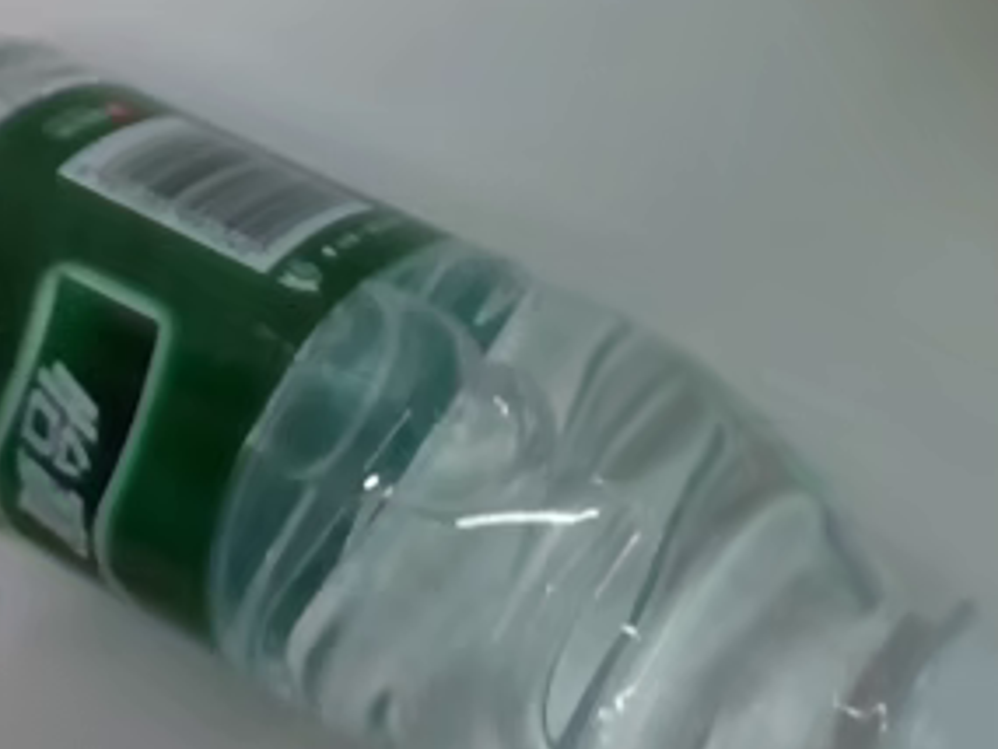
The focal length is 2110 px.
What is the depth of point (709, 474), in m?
0.242
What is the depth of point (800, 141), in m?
0.323
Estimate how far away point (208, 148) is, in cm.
26.7
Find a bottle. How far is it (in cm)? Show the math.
Pixel: (439, 498)
Edge pixels: (302, 706), (524, 273)
Size in the image = sqrt((524 - 302)**2 + (706 - 273)**2) = 487 px
Real size ~ 5.7 cm
Depth = focal length * real size / size in the image = 2110 * 5.7 / 487 = 24.7 cm
